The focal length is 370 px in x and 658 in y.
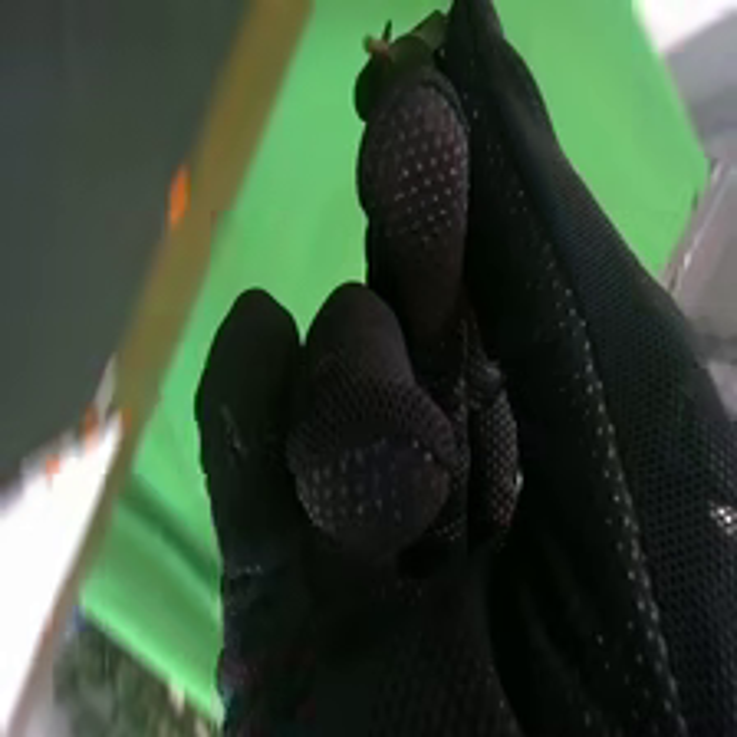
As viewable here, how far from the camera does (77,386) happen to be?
225mm

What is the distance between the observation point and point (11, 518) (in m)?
0.215

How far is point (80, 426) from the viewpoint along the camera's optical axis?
0.247m

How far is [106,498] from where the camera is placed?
1.143 ft

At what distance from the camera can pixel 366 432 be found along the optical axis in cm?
5.8

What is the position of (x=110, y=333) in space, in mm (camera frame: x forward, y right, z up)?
(237, -168, 11)

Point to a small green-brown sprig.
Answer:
(380,44)

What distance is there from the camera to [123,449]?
0.336 metres

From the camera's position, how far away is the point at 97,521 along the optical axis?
1.140 feet

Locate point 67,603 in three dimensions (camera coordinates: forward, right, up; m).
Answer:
(0.365, -0.302, -0.133)

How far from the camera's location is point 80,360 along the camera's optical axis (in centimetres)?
21.7
